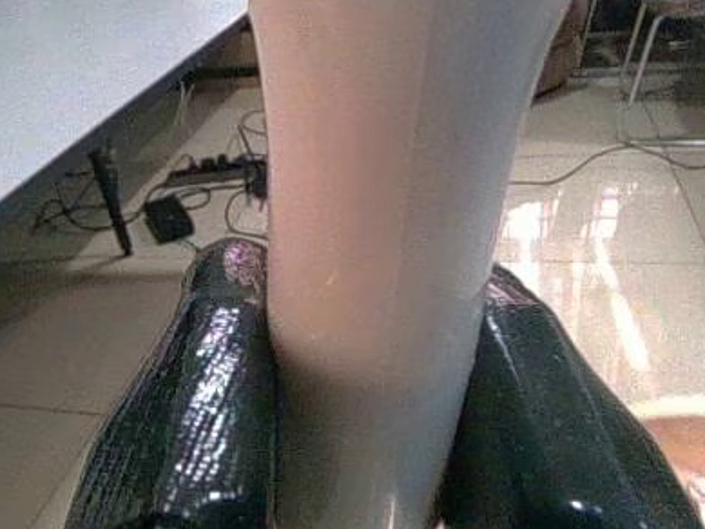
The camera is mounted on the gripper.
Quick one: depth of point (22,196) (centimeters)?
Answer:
48.0 centimeters
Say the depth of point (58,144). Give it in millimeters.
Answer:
530 millimeters
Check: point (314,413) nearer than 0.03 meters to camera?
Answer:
No
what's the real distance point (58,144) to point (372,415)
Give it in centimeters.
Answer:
52.0 centimeters
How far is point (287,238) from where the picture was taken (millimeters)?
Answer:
63 millimeters
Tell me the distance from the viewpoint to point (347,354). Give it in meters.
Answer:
0.066 meters
